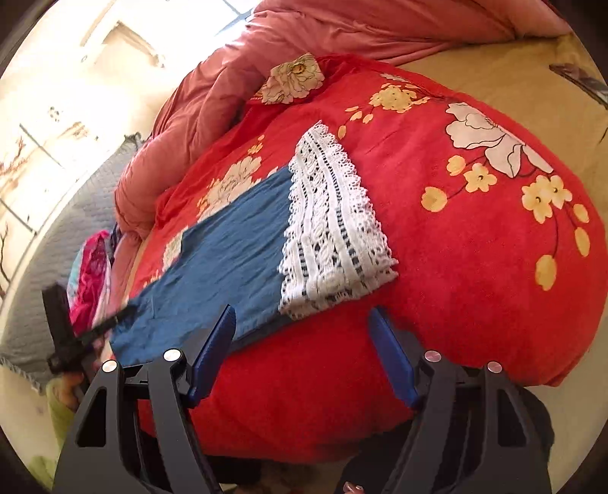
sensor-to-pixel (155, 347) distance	24.7 cm.
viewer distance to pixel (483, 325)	7.7 cm.
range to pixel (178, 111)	60.6 cm.
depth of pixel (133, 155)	149.1 cm.
